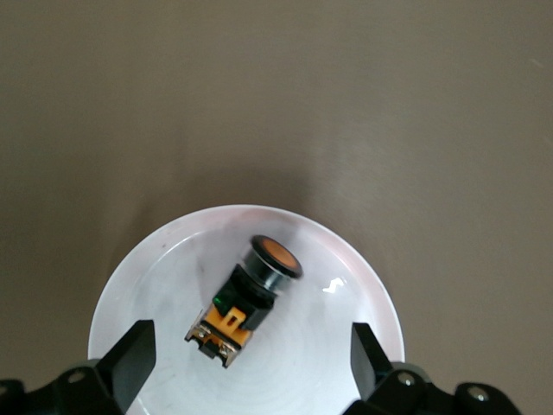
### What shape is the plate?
The plate is round.

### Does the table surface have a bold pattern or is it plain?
The surface is a plain brownish colour with no bold pattern.

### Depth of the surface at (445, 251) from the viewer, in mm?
206 mm

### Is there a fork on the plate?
No, there isn't.

